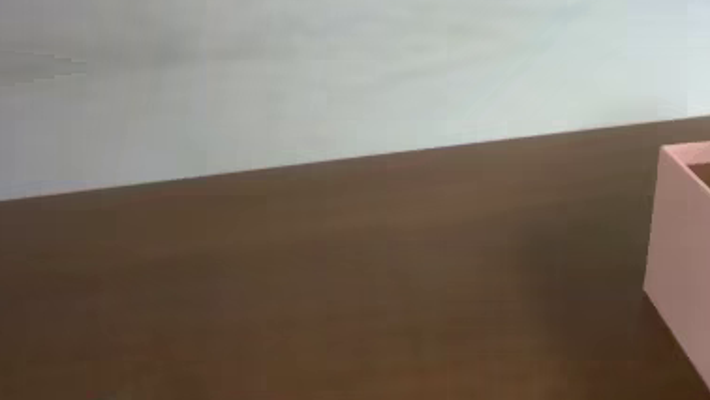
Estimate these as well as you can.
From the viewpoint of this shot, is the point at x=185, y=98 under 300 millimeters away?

No

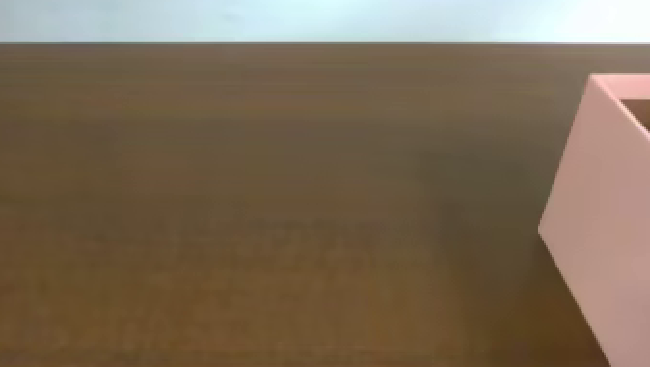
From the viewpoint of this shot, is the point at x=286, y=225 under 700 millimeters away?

Yes

